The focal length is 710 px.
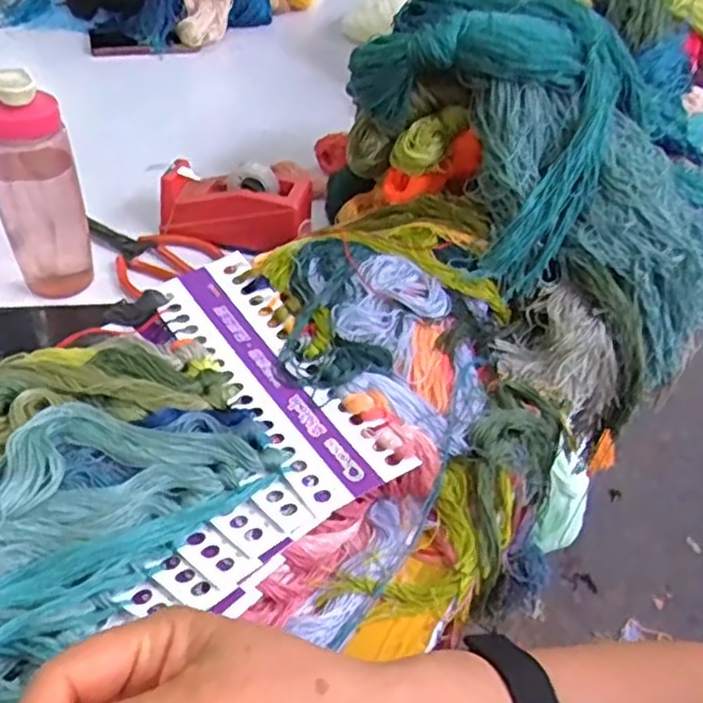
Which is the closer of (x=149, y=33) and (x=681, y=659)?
(x=681, y=659)

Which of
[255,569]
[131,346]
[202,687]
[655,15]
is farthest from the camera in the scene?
[655,15]

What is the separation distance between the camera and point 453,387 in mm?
545

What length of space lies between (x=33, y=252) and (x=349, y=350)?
311mm

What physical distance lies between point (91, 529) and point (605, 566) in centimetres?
107.8

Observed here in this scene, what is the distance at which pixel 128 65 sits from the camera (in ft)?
3.60

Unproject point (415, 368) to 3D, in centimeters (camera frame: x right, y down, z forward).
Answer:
(4.9, 1.2, 53.5)

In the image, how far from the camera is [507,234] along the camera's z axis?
61.7 centimetres

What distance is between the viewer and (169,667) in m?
0.25

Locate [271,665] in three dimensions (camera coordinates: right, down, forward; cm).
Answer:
(-2.8, 10.9, 24.6)

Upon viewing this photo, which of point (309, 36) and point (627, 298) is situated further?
point (309, 36)

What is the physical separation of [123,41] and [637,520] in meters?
1.24

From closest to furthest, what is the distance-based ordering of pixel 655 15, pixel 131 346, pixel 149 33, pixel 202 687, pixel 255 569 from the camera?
pixel 202 687 < pixel 255 569 < pixel 131 346 < pixel 655 15 < pixel 149 33

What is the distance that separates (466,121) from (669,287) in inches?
9.30

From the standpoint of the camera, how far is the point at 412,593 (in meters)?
0.46

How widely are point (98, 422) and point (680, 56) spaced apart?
2.796ft

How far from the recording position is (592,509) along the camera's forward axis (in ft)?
4.31

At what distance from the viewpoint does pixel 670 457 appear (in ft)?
4.97

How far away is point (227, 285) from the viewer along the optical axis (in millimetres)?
567

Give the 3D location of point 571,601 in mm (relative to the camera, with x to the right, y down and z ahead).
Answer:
(378, 430, 1218)

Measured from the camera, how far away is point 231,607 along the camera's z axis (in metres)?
0.40

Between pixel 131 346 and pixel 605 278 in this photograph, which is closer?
pixel 131 346

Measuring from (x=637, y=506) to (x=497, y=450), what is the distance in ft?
3.24
